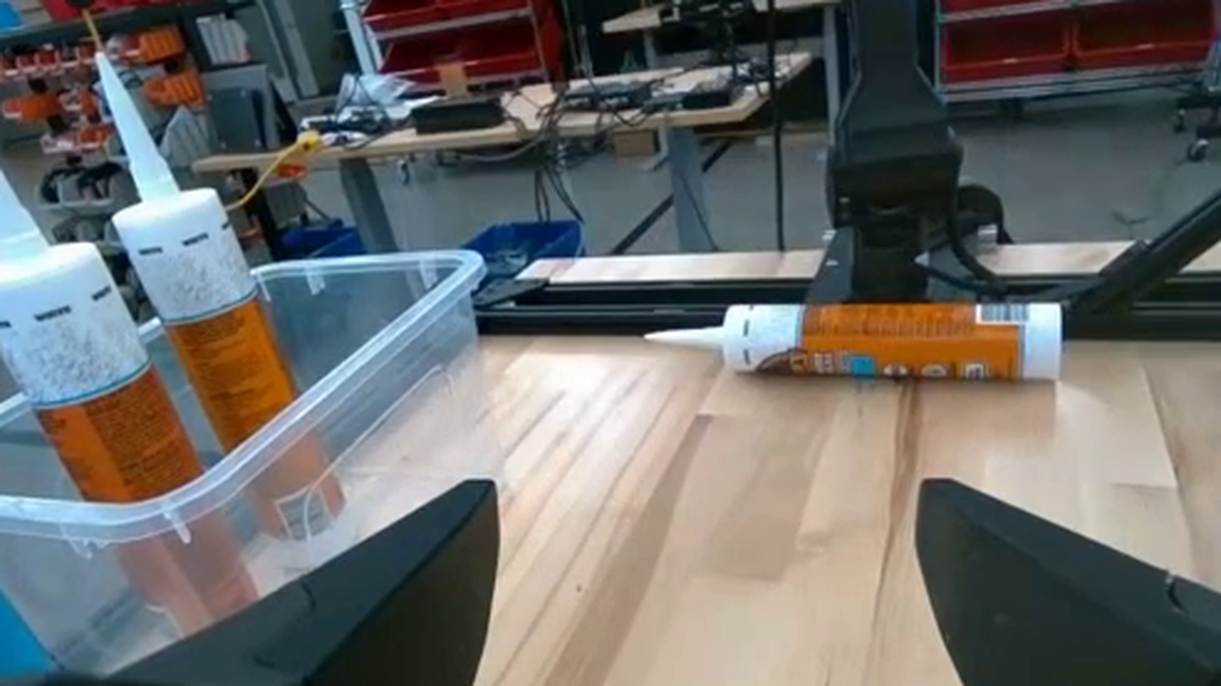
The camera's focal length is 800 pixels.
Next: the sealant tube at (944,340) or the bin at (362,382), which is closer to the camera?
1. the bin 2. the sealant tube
1
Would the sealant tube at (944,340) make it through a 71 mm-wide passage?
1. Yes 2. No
1
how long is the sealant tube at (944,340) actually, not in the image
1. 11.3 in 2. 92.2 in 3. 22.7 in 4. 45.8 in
1
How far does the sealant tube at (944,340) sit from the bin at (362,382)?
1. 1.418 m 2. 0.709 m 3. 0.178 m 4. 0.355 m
4
